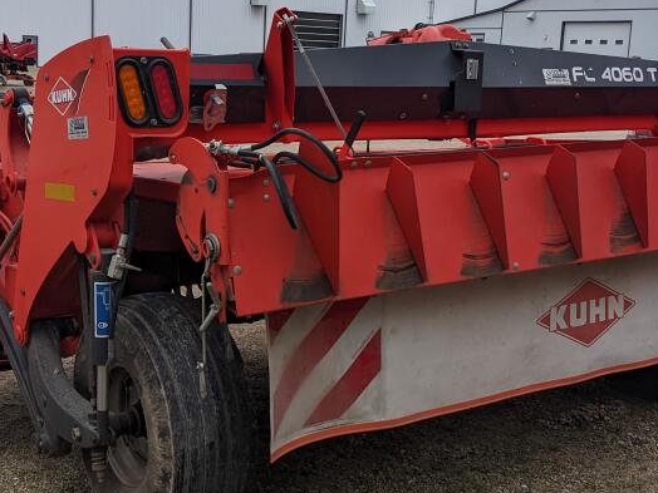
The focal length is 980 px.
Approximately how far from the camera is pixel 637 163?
315 cm

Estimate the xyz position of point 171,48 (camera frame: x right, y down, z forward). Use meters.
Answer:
(-0.46, -0.58, 2.80)

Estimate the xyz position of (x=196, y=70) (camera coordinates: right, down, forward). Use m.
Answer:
(-0.43, -0.58, 3.17)

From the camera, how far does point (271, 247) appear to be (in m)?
2.59

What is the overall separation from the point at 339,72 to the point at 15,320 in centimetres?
147

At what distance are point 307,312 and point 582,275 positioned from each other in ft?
3.46

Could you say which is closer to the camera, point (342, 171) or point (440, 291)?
point (342, 171)

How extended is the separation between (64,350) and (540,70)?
215cm

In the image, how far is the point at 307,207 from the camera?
8.68 feet

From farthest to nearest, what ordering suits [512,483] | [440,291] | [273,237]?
[512,483], [440,291], [273,237]

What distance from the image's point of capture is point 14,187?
3.76m

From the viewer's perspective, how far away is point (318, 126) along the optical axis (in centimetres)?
360

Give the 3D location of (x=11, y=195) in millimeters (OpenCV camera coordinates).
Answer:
(-1258, -204, 3804)

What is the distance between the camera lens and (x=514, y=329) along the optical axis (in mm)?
3273

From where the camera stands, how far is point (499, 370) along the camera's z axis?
10.7 ft

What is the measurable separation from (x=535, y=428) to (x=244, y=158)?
2.14 meters

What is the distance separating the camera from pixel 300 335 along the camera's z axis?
2.90 metres

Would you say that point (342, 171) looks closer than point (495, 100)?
Yes

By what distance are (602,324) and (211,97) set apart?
1592 mm

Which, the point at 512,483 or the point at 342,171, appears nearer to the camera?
the point at 342,171

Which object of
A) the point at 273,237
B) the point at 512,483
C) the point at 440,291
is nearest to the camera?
the point at 273,237

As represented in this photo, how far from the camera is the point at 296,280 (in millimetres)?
2639

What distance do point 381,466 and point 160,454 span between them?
3.87ft
